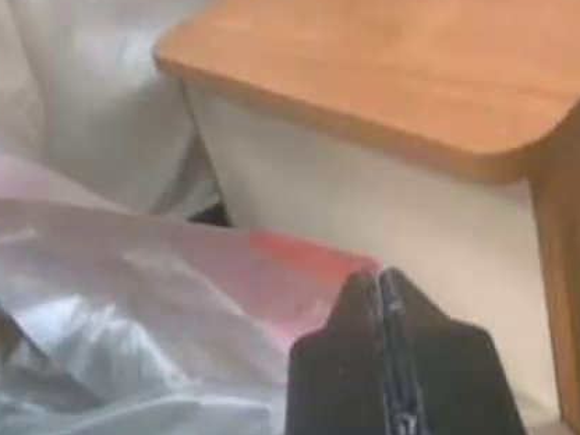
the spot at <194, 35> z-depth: 57.0 cm
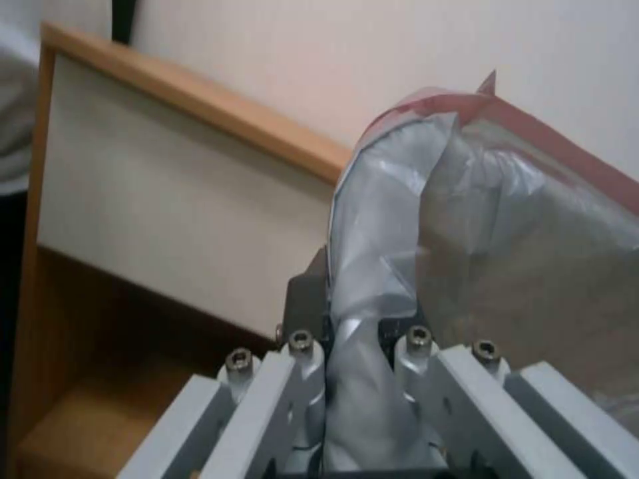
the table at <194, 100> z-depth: 28.6 cm
